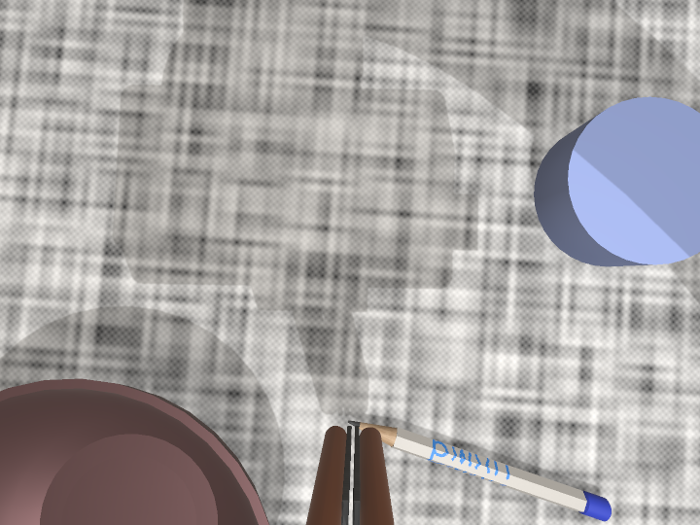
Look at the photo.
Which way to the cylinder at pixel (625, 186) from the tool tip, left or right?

Right.

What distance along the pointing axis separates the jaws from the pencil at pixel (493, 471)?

Roughly 2 cm.

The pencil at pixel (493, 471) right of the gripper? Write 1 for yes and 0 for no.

1

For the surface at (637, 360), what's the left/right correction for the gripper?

Right 12 cm.

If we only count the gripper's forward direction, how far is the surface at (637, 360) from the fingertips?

Roughly 3 cm.

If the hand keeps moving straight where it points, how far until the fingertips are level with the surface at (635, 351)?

Roughly 3 cm.

